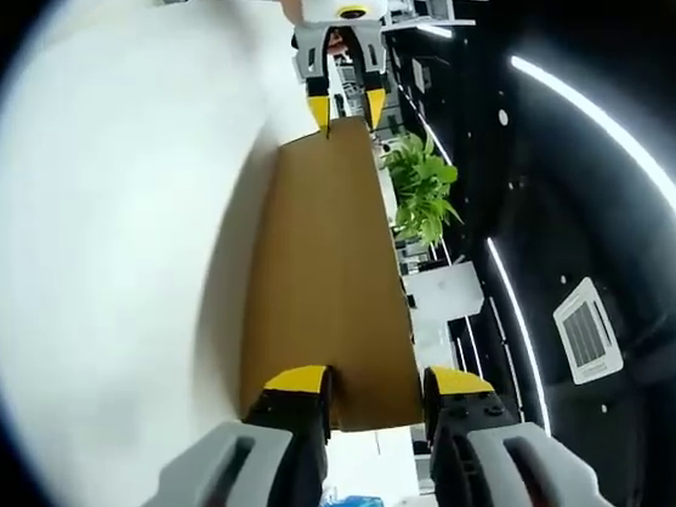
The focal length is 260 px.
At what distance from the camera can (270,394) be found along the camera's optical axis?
8.5 cm

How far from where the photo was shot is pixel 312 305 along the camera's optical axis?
0.147m

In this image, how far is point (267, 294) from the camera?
16.6 cm

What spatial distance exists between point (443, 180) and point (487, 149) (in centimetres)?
338.5

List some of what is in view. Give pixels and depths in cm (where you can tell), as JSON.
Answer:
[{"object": "green potted plant", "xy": [425, 186], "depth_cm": 71.3}, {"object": "white table", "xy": [119, 224]}]

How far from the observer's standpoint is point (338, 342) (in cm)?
12.7

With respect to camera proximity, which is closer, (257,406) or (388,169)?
(257,406)

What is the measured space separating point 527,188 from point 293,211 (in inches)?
129.75

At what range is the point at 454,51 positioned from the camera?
2.814 m

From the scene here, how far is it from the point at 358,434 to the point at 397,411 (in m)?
0.278

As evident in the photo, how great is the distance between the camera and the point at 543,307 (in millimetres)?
2404

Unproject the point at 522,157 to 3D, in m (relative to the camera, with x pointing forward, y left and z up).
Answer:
(2.339, -2.189, 1.191)

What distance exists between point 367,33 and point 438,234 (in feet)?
2.246

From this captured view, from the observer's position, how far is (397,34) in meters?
3.711

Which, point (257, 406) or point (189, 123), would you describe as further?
point (189, 123)

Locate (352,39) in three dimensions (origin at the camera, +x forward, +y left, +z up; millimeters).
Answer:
(199, -6, 225)

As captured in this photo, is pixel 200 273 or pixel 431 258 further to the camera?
pixel 431 258

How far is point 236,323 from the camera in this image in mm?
154
